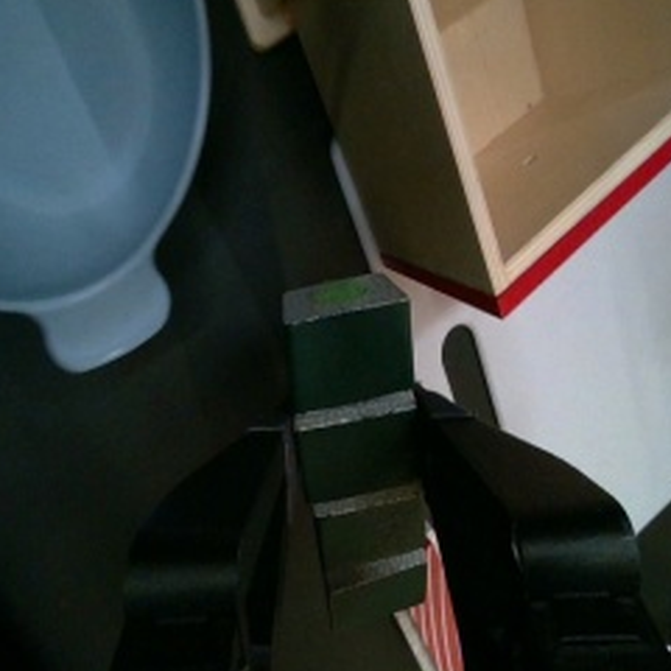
In camera coordinates, the point at (x=23, y=468) has a depth of 0.181 meters.
From the look of it, the point at (x=54, y=451) is 0.183 meters from the camera.
Measured from the camera, the closer of the point at (x=32, y=652) and the point at (x=403, y=392) is the point at (x=403, y=392).
From the look of it, the point at (x=563, y=560) is 0.070 meters from the camera.
The point at (x=216, y=566) sits 0.070 meters from the camera.
The distance from the camera to the point at (x=535, y=535) is 0.071 meters.
